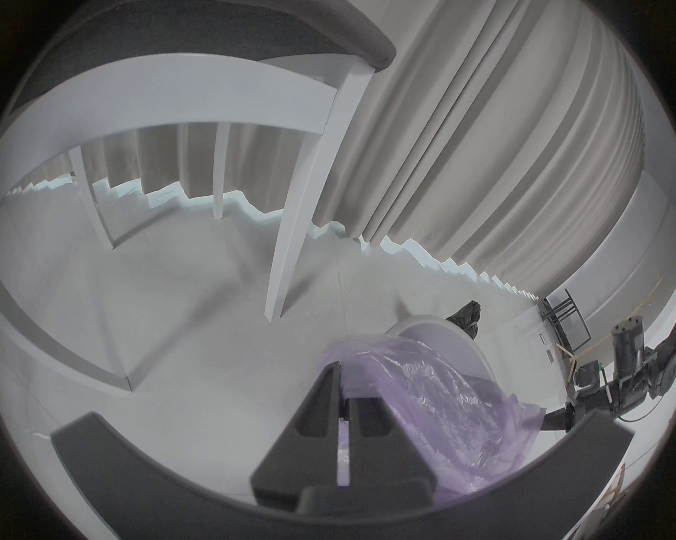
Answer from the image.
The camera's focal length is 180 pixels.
Estimate the real-world distance between pixel (406, 137) and pixel (377, 212).
=> ~24.7 cm.
For this image, determine the depth of pixel (467, 209).
=> ~63.5 cm.
If I'm looking through this camera, how far away is pixel (440, 296)?
=> ~69.3 cm.
Distance of pixel (467, 209) relative to pixel (475, 226)?
=> ~8.7 cm.
How far is pixel (268, 210) from where the picture was taken?
=> ~54.5 cm.
need distance pixel (246, 139) to pixel (440, 296)
=> ~91.0 cm.
how far away is pixel (475, 226) from the camera in this shot
=> ~65.7 cm.
